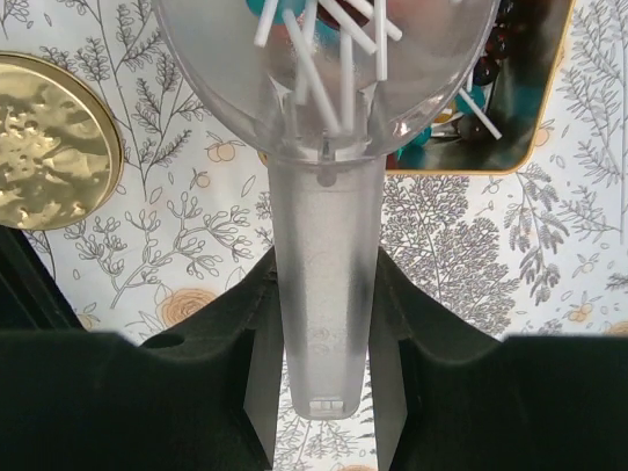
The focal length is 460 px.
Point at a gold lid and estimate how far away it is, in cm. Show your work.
Location: (43, 157)
Edge pixels: (42, 62), (42, 229)
Size in pixels = 229 - 62 = 167 px
Real size ~ 8.0 cm
Depth = focal length * real size / size in pixels = 460 * 8.0 / 167 = 22.0 cm
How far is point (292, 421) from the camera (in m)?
0.33
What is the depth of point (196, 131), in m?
0.22
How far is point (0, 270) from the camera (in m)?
0.24
